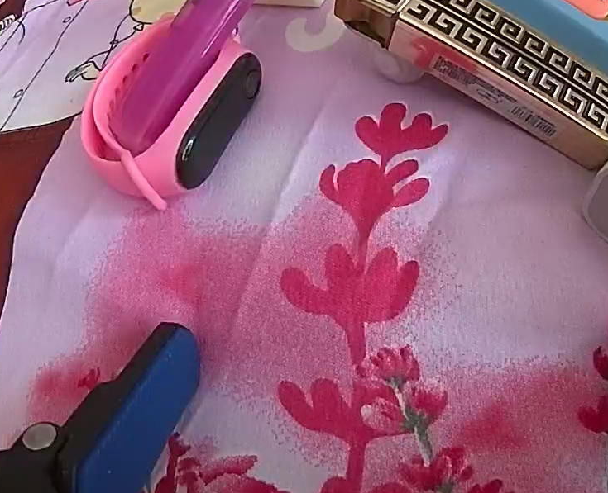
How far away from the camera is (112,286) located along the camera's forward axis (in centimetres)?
12.5

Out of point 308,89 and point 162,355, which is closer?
point 162,355

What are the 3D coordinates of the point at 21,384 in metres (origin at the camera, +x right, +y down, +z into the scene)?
(-0.077, 0.038, 0.119)

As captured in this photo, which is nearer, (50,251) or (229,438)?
(229,438)

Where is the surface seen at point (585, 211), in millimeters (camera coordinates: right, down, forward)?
(64, -7, 104)

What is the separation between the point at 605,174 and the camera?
9.3 cm

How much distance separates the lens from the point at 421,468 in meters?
0.09

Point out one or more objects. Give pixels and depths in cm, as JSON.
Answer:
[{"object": "printed cloth", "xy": [413, 277], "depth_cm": 11.0}]

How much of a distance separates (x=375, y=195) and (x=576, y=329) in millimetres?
56

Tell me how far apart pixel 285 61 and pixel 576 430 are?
12.7 centimetres

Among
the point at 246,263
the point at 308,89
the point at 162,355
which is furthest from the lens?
the point at 308,89

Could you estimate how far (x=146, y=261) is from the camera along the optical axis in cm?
12.6

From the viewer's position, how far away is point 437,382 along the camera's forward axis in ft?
0.32

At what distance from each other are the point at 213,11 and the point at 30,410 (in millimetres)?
117

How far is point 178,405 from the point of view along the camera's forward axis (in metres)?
0.10

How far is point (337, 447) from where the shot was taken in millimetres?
97

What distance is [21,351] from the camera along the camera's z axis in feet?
0.40
